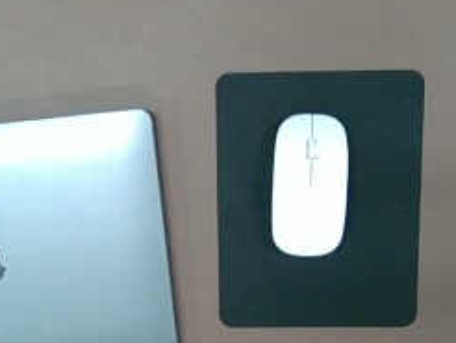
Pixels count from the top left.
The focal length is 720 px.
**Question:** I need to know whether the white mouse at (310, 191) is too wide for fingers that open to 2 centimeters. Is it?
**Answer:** yes

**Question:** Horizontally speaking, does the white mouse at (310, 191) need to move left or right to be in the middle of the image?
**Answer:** left

